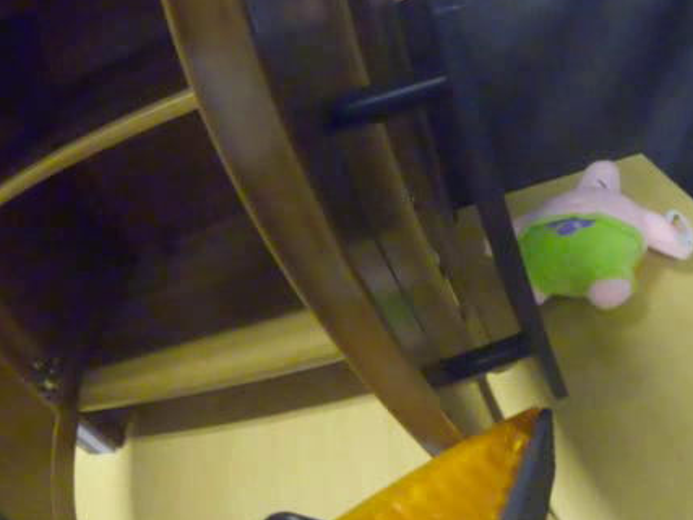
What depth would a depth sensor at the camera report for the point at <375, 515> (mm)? 93 millimeters from the camera.
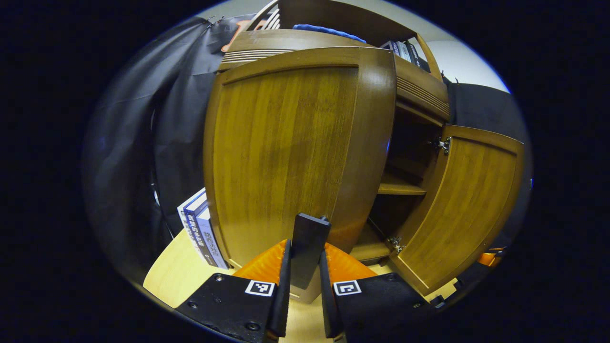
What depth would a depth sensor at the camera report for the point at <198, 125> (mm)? 468 millimeters from the camera.
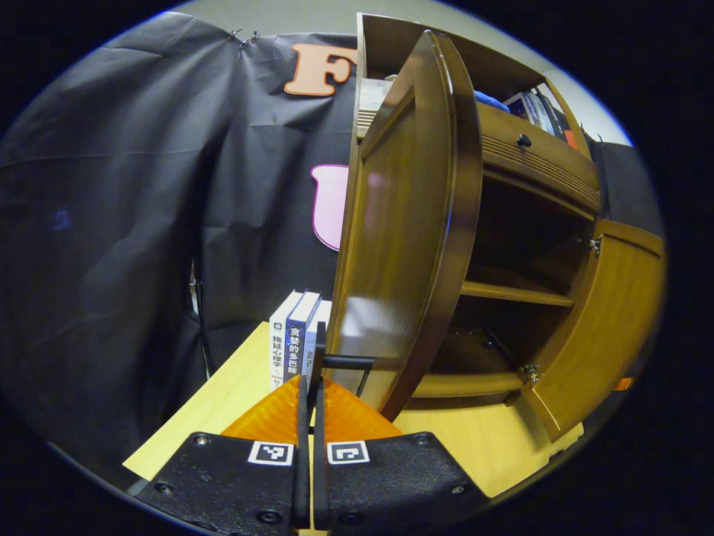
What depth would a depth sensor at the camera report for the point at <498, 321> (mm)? 708 millimeters from the camera.
